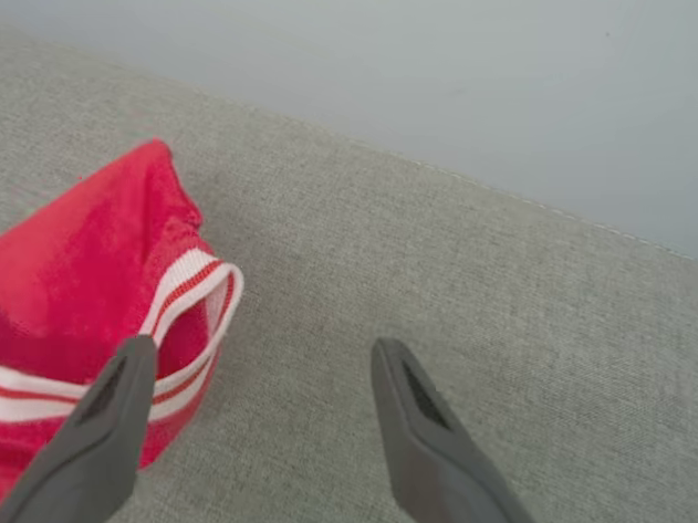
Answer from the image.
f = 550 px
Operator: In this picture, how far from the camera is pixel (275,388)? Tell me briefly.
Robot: 20.6 centimeters.
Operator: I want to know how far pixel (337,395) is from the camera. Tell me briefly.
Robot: Estimated at 20.9 centimeters.
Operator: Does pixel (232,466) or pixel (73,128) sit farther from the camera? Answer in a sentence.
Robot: Pixel (73,128) sits farther back.
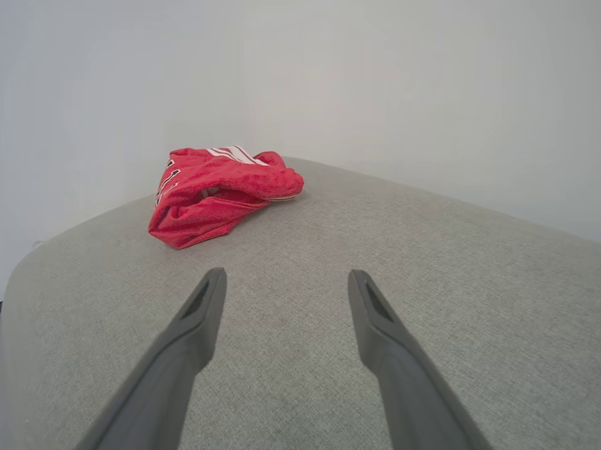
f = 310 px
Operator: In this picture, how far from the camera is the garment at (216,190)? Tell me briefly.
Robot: 36.3 centimeters.
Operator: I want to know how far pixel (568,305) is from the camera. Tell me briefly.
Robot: Estimated at 23.6 centimeters.
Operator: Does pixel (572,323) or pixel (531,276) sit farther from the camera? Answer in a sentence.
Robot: Pixel (531,276) sits farther back.
